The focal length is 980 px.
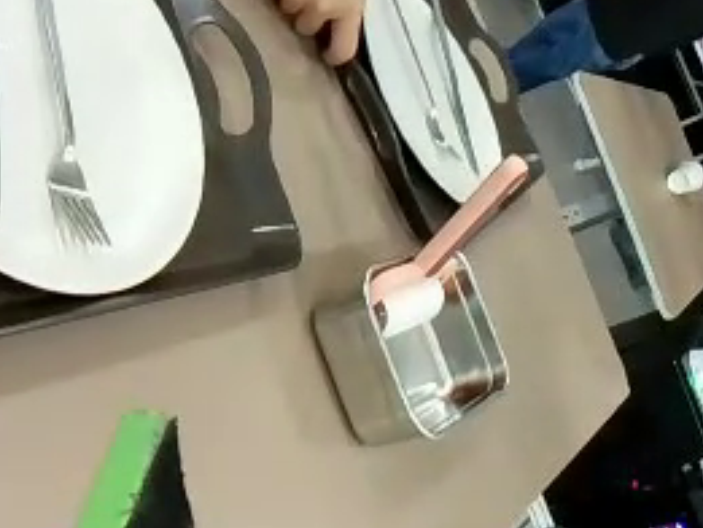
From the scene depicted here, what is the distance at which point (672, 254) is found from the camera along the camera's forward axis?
2.26 metres

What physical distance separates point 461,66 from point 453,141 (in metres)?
0.14

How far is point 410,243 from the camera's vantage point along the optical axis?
2.779ft

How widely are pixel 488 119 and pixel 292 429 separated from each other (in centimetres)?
59.4

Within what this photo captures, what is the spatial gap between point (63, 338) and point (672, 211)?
216.6cm

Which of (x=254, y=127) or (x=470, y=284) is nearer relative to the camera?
(x=254, y=127)

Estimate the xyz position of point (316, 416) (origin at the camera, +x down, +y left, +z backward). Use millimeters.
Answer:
(101, 24, -644)

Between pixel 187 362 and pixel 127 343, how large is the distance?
4.4 cm

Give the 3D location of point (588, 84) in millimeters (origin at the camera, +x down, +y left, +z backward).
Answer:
(-403, -536, -2151)

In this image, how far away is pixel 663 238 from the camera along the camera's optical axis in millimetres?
2253

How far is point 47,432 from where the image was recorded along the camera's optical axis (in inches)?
17.84

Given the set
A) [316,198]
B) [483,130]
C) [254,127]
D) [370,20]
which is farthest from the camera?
[483,130]

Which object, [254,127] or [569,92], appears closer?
[254,127]

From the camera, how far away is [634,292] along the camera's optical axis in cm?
209.6

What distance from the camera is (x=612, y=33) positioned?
7.371ft

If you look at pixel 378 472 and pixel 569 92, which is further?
pixel 569 92

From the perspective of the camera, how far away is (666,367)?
207.1cm

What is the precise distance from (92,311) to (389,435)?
9.47 inches

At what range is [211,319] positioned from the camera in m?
0.59

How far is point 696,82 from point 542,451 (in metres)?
3.44

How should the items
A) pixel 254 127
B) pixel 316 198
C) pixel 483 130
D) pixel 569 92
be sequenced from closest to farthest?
pixel 254 127
pixel 316 198
pixel 483 130
pixel 569 92

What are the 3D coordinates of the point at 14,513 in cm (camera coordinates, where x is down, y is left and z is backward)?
(11.4, 15.3, -41.9)

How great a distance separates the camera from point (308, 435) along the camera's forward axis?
2.054 feet
